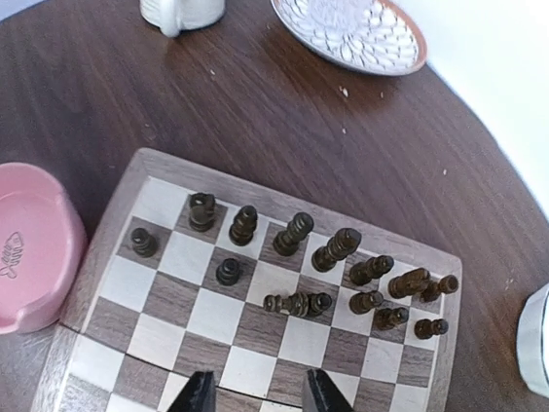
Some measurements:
Prompt: teleop check: sideways distance from claw to the white mug?
Options: 7.7cm to the left | 7.7cm to the right
Response: 7.7cm to the left

Prompt: How far forward is the pink bowl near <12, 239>, measured from the fingertips along where the gripper points?
Options: 2.8cm | 5.8cm | 1.4cm | 12.1cm
Response: 12.1cm

Prompt: Aligning with the patterned plate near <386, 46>. Lateral correction? Vertical correction?
Options: 16.9cm to the right; 13.3cm down | 16.9cm to the right; 13.3cm up | 16.9cm to the left; 13.3cm up | 16.9cm to the left; 13.3cm down
Response: 16.9cm to the right; 13.3cm up

Prompt: Find the left/right offset of the dark brown pawn near <362, 273> relative to the tips of the gripper.
Options: 7.2cm to the right | 7.2cm to the left
Response: 7.2cm to the right

Prompt: Is the pink bowl positioned to the left or right of the gripper in this frame?
Options: right | left
Response: left

